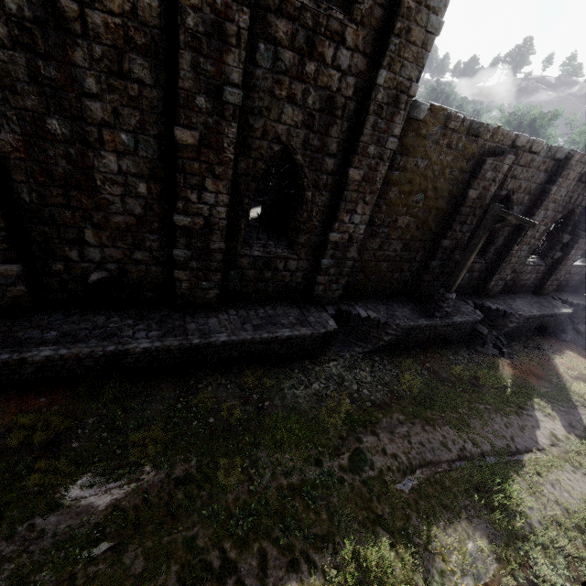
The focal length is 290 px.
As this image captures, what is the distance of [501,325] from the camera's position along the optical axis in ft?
48.4

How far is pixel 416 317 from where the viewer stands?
476 inches

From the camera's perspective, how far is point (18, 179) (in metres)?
6.25

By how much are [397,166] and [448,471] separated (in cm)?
901

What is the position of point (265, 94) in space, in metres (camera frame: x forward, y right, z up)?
(6.91, -0.66, 4.68)

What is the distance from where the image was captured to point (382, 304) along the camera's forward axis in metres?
12.4

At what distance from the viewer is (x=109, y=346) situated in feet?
23.8

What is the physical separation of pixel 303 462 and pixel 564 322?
19.5 m

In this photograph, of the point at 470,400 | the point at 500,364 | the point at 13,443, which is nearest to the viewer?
the point at 13,443

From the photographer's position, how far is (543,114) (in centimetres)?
3045

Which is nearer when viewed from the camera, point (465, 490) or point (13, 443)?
point (13, 443)

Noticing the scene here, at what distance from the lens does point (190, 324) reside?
343 inches

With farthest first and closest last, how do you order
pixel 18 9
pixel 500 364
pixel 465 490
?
1. pixel 500 364
2. pixel 465 490
3. pixel 18 9

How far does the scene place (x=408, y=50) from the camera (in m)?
7.27

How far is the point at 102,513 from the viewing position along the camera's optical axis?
5266 millimetres

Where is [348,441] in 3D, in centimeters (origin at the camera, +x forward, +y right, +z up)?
(777, 147, -395)

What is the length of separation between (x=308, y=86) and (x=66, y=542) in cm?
1031

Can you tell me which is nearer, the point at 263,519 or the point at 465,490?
the point at 263,519

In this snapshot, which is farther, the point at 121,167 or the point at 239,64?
the point at 121,167

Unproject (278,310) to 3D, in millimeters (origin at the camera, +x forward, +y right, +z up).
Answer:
(10297, -499, -627)

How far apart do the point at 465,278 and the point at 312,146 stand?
420 inches

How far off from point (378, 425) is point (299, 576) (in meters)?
4.19

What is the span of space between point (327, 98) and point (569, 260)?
57.0 feet
